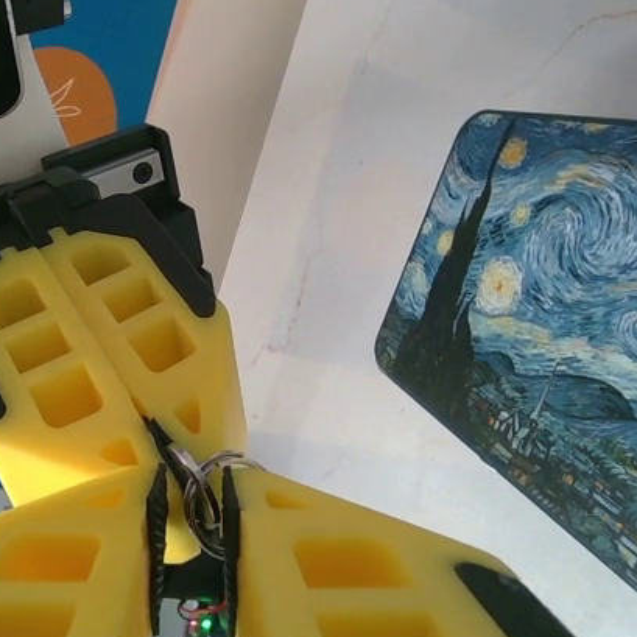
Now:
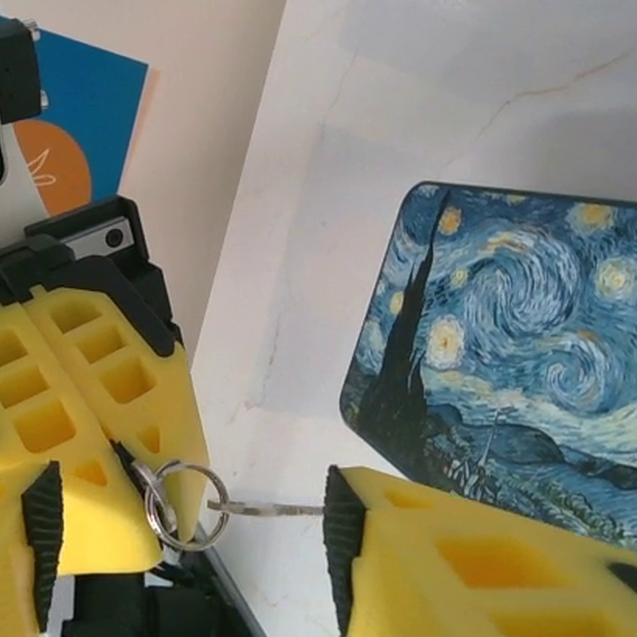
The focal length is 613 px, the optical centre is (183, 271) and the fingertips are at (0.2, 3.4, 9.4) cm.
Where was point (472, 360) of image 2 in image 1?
[530, 305]
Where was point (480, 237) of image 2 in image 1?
[548, 171]
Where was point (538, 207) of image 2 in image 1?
[622, 137]
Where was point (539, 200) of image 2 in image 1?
[625, 128]
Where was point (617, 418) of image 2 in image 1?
out of view
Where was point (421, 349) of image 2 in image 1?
[470, 293]
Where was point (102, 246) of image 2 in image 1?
[128, 182]
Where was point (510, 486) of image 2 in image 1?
[566, 442]
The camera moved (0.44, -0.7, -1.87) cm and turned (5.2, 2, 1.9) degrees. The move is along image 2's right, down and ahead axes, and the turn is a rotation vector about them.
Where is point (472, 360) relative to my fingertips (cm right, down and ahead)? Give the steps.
In image 1: (530, 305)
Lens distortion: small
With the camera's turn undone = (530, 305) rotated by (-5.2, -2, -1.9) degrees = (507, 349)
Parallax in x = 507 - 472 = 35 px
Pixels from centre = 507 - 183 = 324 px
Depth = (focal length · move right - pixels from centre · move ahead) / parallax = (613 · 0.44 - 324 · (-1.87)) / 35 = (269.72 - (-605.88)) / 35 = 875.6 / 35 = 25.0 cm
Right of the camera = (x - centre x) · depth / focal length = (472 - 183) · 25.0 / 613 = 11.8 cm
Down from the camera = (y - centre y) · depth / focal length = (360 - 271) · 25.0 / 613 = 3.6 cm
From the fingertips = (right, down, depth) - fingertips = (11.8, 3.6, 25.0) - (0.2, 3.4, 9.4) = (11.6, 0.2, 15.6) cm
Is that point where the fingertips would close? no
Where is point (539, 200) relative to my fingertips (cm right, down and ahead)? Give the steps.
In image 1: (625, 128)
Lens distortion: small
With the camera's turn undone = (625, 128) rotated by (-5.2, -2, -1.9) degrees = (582, 175)
Parallax in x = 582 - 539 = 43 px
Pixels from centre = 582 - 183 = 399 px
Depth = (focal length · move right - pixels from centre · move ahead) / parallax = (613 · 0.44 - 399 · (-1.87)) / 43 = (269.72 - (-746.13)) / 43 = 1015.85 / 43 = 23.6 cm
Right of the camera = (x - centre x) · depth / focal length = (539 - 183) · 23.6 / 613 = 13.7 cm
Down from the camera = (y - centre y) · depth / focal length = (200 - 271) · 23.6 / 613 = -2.7 cm
From the fingertips = (right, down, depth) - fingertips = (13.7, -2.7, 23.6) - (0.2, 3.4, 9.4) = (13.5, -6.1, 14.2) cm
Is that point where the fingertips would close? no
